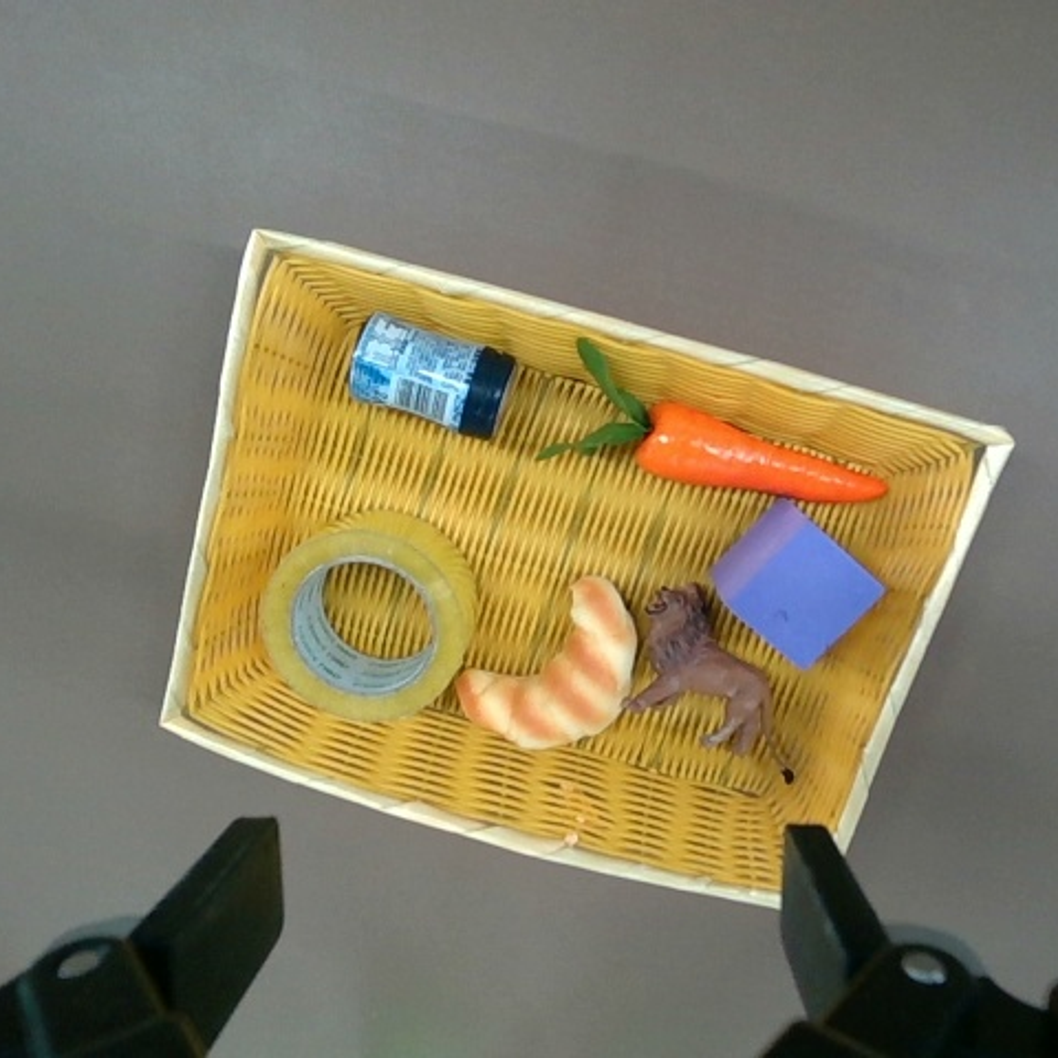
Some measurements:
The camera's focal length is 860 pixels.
Between the claim that the bread-like toy is further left than the tape and the claim that the tape is further left than the bread-like toy, which is correct, the first claim or the second claim? the second claim
If the bread-like toy had been mistakenly moved to exactly where the tape is, which way would it need to go back in the image, right or left? right
